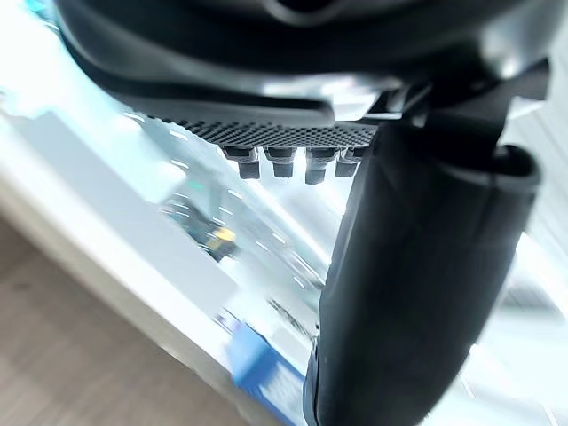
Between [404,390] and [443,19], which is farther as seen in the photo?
[404,390]

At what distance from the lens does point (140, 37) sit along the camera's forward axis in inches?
1.61

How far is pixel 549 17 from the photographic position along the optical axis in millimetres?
38

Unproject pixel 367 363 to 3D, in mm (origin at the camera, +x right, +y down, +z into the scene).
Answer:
(17, 33, 63)

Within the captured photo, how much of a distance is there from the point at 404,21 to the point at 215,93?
3.3 centimetres

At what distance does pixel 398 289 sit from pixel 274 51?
0.161ft

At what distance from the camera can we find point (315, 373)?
80mm

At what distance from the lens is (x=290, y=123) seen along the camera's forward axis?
62mm

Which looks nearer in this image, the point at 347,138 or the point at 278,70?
the point at 278,70

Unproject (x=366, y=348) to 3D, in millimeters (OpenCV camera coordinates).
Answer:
(16, 29, 62)

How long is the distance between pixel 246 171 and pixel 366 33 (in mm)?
123

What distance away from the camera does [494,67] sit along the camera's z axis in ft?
0.141

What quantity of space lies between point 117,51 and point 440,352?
0.084 m

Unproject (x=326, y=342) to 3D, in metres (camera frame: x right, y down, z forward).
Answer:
(0.008, 0.032, 0.072)

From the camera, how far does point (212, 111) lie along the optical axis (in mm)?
56

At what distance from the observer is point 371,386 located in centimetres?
6.5

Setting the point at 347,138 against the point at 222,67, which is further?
the point at 347,138

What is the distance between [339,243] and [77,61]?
0.216 feet

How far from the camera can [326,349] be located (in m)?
0.072

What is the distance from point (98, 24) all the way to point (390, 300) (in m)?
0.070

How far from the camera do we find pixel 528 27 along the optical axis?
39 millimetres
